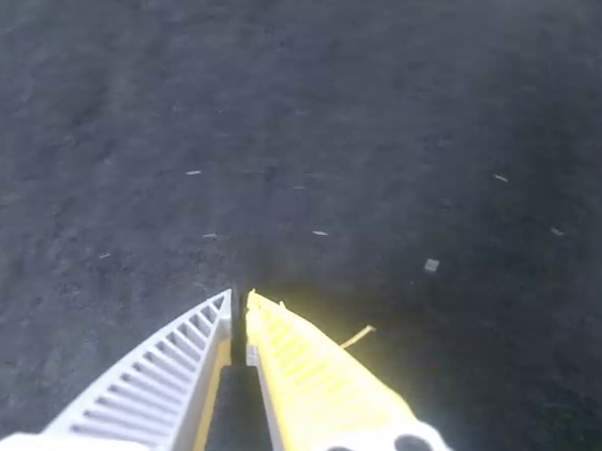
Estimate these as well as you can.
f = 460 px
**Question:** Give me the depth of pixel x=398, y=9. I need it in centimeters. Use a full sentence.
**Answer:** Looking through the camera, pixel x=398, y=9 is about 14.9 centimeters away.

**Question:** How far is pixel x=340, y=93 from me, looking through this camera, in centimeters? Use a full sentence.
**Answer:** Measured from the camera, pixel x=340, y=93 is 14.8 centimeters away.

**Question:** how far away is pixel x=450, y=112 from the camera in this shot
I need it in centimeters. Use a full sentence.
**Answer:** Pixel x=450, y=112 sits 14.9 centimeters from the camera.

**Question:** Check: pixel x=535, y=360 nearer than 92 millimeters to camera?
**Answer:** no

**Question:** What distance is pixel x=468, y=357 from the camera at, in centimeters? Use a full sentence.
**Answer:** The camera is separated from pixel x=468, y=357 by 14.7 centimeters.

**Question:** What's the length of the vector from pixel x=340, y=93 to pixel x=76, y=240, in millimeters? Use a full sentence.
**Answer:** The actual distance between pixel x=340, y=93 and pixel x=76, y=240 is close to 97 millimeters.

